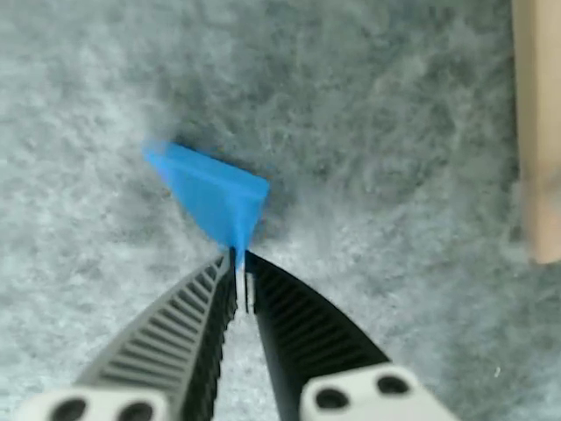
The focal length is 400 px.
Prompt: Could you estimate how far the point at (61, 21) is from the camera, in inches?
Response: Depth: 4.1 inches.

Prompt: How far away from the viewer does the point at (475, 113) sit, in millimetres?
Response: Estimated at 123 millimetres.

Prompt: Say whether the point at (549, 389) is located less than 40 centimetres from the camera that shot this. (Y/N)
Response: Y

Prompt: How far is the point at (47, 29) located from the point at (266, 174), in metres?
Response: I get 0.072 metres.

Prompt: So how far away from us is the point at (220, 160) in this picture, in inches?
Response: Maybe 5.0 inches.

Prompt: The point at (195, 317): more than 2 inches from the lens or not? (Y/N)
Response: Y

